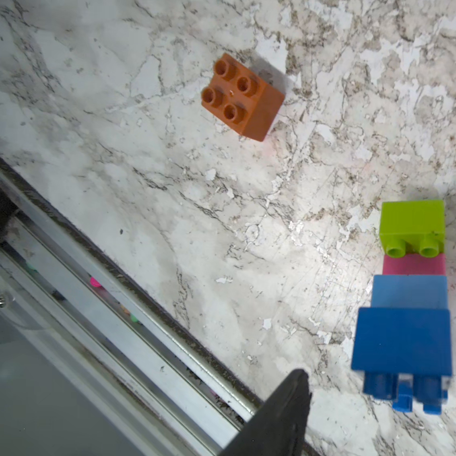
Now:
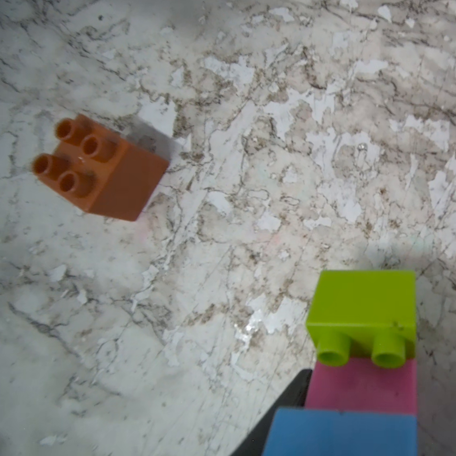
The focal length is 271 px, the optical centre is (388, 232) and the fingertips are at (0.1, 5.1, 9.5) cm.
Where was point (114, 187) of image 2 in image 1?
[255, 117]
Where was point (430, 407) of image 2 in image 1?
out of view
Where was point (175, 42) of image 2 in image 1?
out of view
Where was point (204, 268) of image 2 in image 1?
[316, 182]
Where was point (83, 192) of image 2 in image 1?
[238, 119]
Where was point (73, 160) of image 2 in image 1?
[225, 92]
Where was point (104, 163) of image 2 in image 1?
[249, 98]
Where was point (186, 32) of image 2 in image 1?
out of view
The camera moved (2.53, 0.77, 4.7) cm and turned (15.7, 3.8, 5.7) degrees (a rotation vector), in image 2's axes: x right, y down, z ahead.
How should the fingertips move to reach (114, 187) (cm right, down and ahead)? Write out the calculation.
Same point in image 1: (255, 117)
Lens distortion: small
Corrected for the turn = (255, 117) rotated by (-15.7, -3.8, -5.7) degrees = (235, 209)
Disparity in x = 235 - 114 = 121 px
Pixels from centre = 235 - 388 = -153 px
Depth = (focal length * move right - pixels from centre * move ahead) / disparity = (271 * 2.53 - (-153) * 4.7) / 121 = (685.63 - (-719.1)) / 121 = 1404.73 / 121 = 11.6 cm
Right of the camera = (x - centre x) * depth / focal length = (114 - 388) * 11.6 / 271 = -11.7 cm
Down from the camera = (y - centre y) * depth / focal length = (187 - 232) * 11.6 / 271 = -1.9 cm
Offset = (right, down, depth) - fingertips = (-11.7, -1.9, 11.6) - (0.1, 5.1, 9.5) = (-11.8, -7.0, 2.1) cm
Between the fingers? no
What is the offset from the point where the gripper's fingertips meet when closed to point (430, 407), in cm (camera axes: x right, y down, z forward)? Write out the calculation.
Same point in image 1: out of view, so can't triangulate
Estimated depth ≈ 10.3 cm
Right of the camera ≈ 1.6 cm
Down from the camera ≈ 6.2 cm
Offset = (right, down, depth) - fingertips = (1.6, 6.2, 10.3) - (0.1, 5.1, 9.5) = (1.5, 1.1, 0.8) cm
Between the fingers? maybe
